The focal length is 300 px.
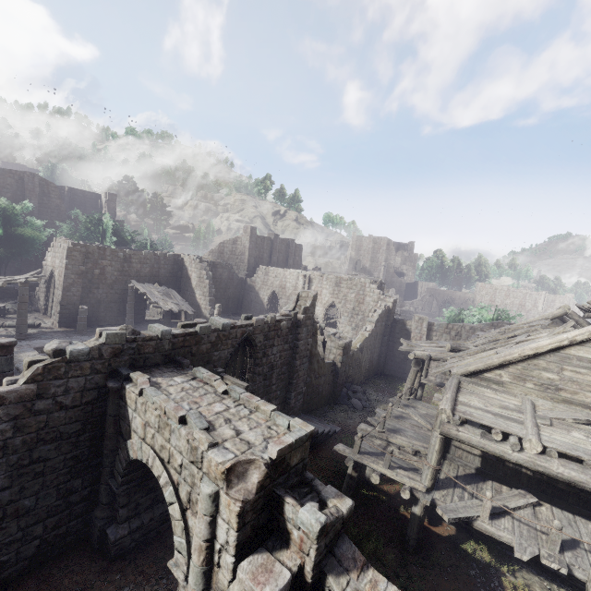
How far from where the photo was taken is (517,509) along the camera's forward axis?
29.5 feet

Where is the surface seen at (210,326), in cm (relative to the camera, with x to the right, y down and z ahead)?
(-314, 114, 1086)

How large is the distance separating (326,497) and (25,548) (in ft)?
25.5

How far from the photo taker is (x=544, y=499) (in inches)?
375

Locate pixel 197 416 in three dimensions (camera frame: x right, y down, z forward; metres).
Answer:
(-2.16, 2.66, 6.48)

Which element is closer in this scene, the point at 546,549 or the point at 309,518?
the point at 309,518

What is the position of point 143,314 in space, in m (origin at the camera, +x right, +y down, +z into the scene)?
(-15.02, 1.87, 29.22)

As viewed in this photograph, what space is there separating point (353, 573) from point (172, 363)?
7.42m

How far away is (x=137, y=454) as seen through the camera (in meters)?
7.34

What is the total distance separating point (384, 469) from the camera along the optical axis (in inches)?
394

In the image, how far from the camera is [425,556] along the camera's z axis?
952cm

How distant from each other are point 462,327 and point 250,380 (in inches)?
860

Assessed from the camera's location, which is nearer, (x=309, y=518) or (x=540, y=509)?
(x=309, y=518)

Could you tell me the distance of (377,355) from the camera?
28.1m

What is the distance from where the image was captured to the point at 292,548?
5496 mm

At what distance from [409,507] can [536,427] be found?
5981mm

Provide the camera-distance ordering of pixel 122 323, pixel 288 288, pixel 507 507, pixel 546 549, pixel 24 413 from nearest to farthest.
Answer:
pixel 24 413, pixel 546 549, pixel 507 507, pixel 122 323, pixel 288 288

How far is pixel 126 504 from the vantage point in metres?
8.29

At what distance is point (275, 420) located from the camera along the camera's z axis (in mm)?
7020

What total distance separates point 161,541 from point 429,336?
25.7 metres

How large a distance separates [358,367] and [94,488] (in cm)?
1926

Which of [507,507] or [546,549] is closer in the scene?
[546,549]

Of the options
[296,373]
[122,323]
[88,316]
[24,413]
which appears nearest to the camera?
[24,413]
